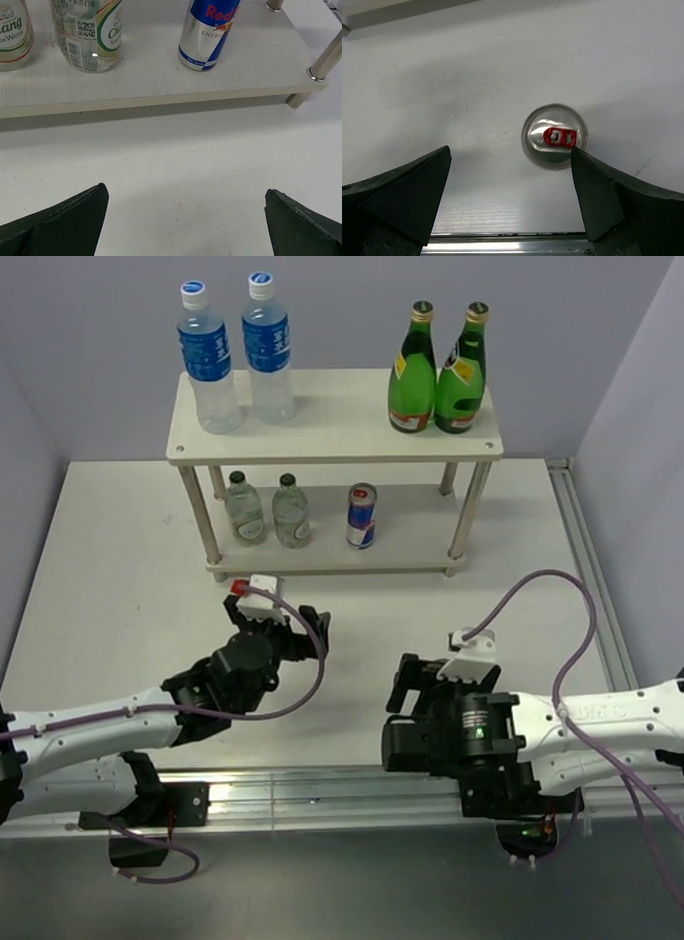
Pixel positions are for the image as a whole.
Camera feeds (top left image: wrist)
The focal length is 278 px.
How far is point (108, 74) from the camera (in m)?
0.308
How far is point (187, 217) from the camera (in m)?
0.321
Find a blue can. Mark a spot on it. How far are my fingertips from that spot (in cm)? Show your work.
Where the fingertips would meet: pixel (185, 193), depth: about 14.9 cm
Blue can: pixel (208, 32), depth: about 29.9 cm
Ahead = object depth - fingertip depth = 29.9 - 14.9 = 15.0 cm
Right of the fingertips: about 1.9 cm
Down from the fingertips: about -15.7 cm
Distance = sqrt(ahead^2 + right^2 + down^2) = sqrt(15.0^2 + 1.9^2 + (-15.7)^2) = 21.8 cm
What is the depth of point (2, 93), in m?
0.264
